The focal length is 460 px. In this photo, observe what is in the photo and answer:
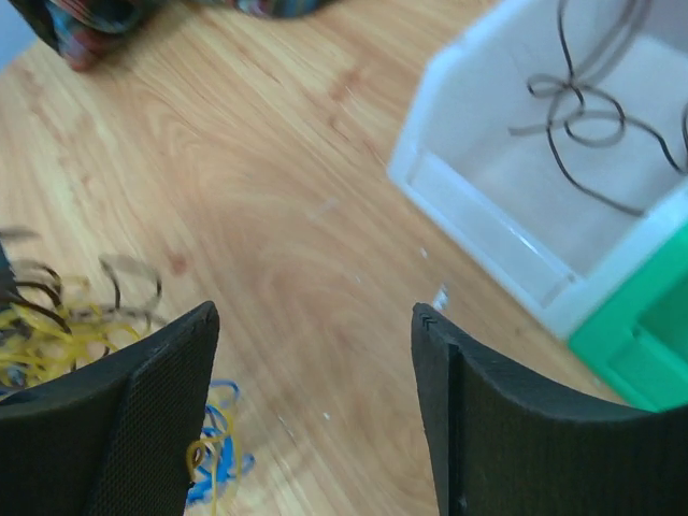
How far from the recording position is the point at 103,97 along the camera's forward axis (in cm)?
39.7

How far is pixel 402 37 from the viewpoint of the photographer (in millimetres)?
322

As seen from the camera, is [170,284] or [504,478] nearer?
[504,478]

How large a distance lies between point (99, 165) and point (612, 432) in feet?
1.318

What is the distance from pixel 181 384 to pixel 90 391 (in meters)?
0.036

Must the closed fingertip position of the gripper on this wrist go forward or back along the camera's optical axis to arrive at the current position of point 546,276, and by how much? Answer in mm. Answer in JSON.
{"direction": "forward", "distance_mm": 49}

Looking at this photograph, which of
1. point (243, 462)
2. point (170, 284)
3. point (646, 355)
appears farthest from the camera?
point (170, 284)

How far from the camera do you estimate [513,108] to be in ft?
0.848

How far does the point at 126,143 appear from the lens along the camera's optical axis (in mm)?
366

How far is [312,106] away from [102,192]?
0.177m

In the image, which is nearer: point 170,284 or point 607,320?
point 607,320

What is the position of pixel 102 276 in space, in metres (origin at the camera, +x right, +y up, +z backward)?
(-0.171, -0.013, -0.323)

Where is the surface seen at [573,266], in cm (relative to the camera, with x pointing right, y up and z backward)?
(11.5, -0.4, -23.3)

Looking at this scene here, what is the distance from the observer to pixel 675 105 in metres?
0.246

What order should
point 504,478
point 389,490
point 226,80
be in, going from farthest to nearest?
point 226,80 → point 389,490 → point 504,478

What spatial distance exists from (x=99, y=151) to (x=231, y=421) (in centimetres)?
25.4

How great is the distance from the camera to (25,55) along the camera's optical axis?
45.9cm

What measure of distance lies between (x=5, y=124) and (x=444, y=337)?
0.489 meters

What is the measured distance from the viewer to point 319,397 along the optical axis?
0.815ft

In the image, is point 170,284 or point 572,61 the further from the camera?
point 170,284

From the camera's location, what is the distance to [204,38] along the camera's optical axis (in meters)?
0.384

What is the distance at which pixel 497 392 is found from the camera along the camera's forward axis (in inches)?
3.08

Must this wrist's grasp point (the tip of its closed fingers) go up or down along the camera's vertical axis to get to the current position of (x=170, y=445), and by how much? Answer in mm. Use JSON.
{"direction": "down", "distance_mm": 24}

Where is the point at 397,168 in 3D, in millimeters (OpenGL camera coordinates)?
(28, 47, -243)

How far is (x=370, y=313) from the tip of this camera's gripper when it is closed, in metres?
0.112

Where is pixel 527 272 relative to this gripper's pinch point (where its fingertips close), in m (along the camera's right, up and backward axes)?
(0.089, 0.012, -0.055)

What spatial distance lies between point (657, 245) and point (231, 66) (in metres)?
0.319
